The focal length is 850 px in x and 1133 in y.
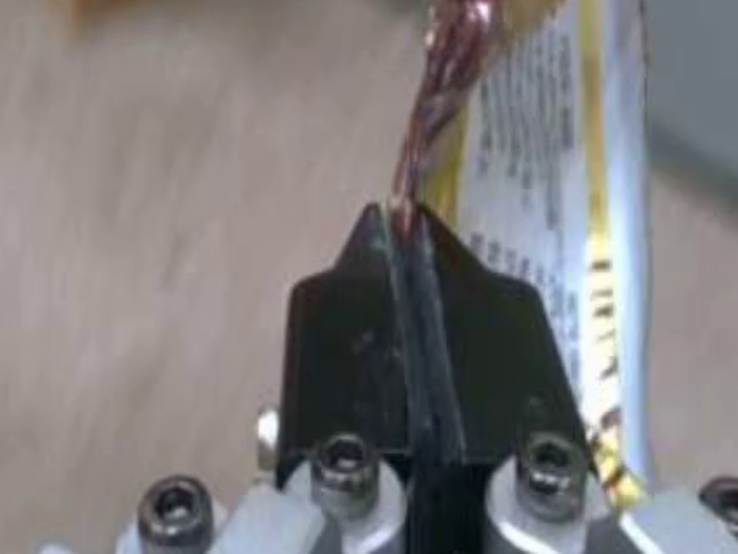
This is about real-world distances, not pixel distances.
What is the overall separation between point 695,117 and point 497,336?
767mm

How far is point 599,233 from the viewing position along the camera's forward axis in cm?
14.6

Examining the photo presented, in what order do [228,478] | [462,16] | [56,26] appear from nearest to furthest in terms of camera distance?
[462,16], [228,478], [56,26]

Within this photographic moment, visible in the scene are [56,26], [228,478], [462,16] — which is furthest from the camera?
[56,26]

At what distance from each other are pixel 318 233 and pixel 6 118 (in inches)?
8.32

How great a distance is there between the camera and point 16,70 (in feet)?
1.858

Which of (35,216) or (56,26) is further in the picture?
(56,26)

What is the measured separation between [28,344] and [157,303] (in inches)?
2.88

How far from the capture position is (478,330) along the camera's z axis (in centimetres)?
11.8

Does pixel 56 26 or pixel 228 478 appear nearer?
pixel 228 478

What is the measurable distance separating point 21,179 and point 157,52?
16.3 cm

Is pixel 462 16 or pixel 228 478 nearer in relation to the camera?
pixel 462 16

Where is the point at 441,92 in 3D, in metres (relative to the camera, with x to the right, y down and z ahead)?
(0.011, -0.022, 0.136)

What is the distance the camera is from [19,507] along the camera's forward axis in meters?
0.373

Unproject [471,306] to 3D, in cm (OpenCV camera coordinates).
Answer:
(1.4, 0.3, 12.3)

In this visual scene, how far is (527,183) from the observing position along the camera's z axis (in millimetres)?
143

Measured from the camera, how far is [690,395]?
1.876ft

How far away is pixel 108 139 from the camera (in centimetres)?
55.1

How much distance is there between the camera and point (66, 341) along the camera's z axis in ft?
1.426

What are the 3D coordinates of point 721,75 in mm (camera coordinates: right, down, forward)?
(323, -140, 790)

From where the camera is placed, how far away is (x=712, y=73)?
0.794m

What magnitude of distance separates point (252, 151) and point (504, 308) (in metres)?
0.485
